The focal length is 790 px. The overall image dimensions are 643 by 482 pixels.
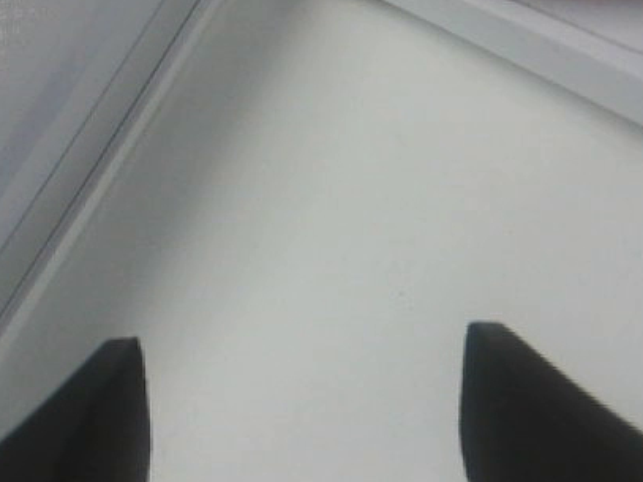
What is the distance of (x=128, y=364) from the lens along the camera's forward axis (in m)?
0.106

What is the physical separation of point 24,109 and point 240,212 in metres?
0.109

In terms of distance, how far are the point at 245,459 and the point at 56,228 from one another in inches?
5.93

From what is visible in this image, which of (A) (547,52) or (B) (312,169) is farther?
(B) (312,169)

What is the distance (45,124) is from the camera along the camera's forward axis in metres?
0.353

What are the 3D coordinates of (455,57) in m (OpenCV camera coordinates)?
(0.060, -0.082, 0.352)

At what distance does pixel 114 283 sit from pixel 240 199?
0.232 ft

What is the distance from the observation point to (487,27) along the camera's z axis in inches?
12.19

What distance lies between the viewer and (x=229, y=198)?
36.3 centimetres

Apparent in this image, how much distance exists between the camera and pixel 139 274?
0.363 m

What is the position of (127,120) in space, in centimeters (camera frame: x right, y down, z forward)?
(-9.8, -6.0, 39.1)

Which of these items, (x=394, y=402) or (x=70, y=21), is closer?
(x=394, y=402)

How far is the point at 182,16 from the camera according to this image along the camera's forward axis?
0.402 metres

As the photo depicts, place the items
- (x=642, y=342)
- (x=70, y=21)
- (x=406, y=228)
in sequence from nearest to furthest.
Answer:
(x=642, y=342) → (x=406, y=228) → (x=70, y=21)

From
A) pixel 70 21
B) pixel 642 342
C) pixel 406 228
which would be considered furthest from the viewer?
pixel 70 21

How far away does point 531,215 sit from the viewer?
1.001 ft

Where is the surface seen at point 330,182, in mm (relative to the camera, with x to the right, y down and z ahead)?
(4, -26, 346)

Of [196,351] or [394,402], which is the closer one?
[394,402]

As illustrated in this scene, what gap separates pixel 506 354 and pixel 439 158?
23.0cm

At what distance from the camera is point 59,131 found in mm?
356

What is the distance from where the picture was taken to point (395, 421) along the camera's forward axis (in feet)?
0.947

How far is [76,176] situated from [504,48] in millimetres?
205

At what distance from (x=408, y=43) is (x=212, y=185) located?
0.373 feet
